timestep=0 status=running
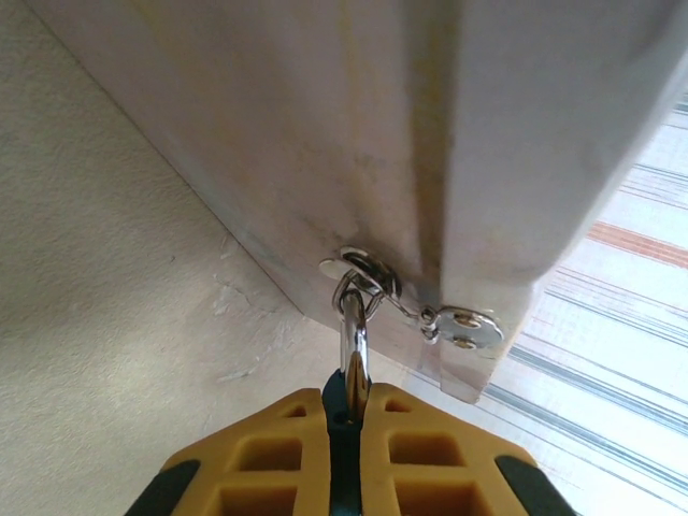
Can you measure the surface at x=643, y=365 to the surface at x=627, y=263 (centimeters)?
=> 15.1 centimeters
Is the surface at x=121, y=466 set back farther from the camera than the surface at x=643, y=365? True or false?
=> false
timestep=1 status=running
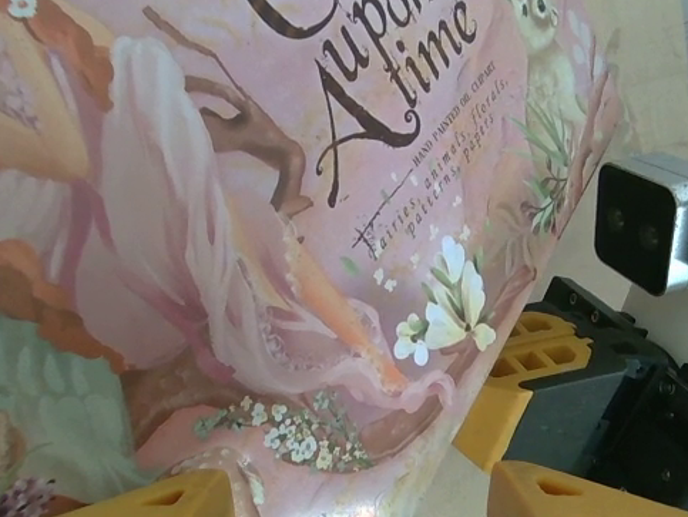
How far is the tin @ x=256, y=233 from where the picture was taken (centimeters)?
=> 10.7 centimeters
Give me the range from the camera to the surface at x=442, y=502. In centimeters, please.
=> 26.4 centimeters
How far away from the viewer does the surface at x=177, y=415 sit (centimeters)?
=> 9.4 centimeters
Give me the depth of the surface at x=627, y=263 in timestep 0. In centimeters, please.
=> 63.1 centimeters
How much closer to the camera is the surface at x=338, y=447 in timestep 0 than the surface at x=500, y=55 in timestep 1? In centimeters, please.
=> 9.1 centimeters
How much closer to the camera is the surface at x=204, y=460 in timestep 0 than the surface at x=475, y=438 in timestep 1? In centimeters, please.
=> 12.1 centimeters
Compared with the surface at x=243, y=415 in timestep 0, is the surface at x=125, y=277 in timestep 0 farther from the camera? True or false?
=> false
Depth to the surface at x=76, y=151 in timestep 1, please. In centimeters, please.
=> 8.6 centimeters
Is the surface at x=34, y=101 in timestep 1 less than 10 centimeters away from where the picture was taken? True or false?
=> true
